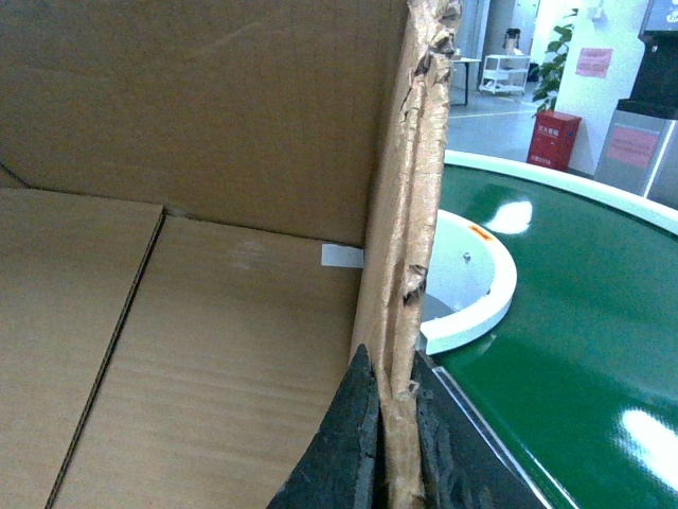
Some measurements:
- nearer the camera, the spot at pixel column 602, row 387 or the spot at pixel column 412, row 306: spot at pixel column 412, row 306
- the spot at pixel column 645, row 450 range from camera (m): 0.515
- distance from camera to the spot at pixel column 355, row 443 (m): 0.067
- the spot at pixel column 101, row 64 camera distance (m): 0.197
- the spot at pixel column 452, row 241 z distance from camera (m): 0.986
- the spot at pixel column 101, row 64 to the spot at pixel column 355, row 443 straight line (m): 0.211
- depth reading for the spot at pixel column 222, row 472 (m): 0.240
